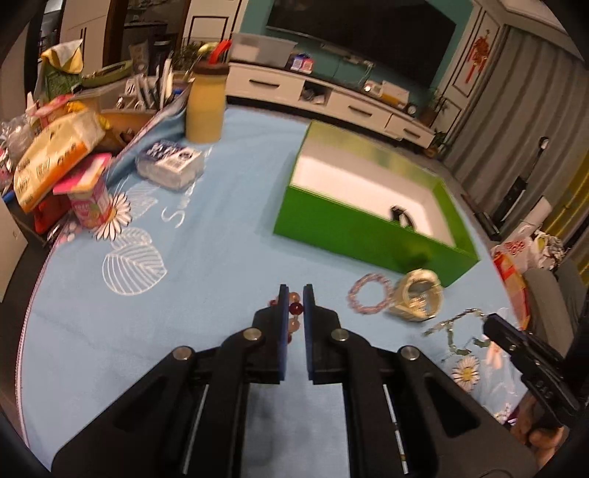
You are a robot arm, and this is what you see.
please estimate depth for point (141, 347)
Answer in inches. 5.4 in
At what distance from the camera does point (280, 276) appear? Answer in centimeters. 22.4 cm
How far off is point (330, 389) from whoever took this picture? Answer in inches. 6.3 in
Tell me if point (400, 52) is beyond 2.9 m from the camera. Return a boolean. false
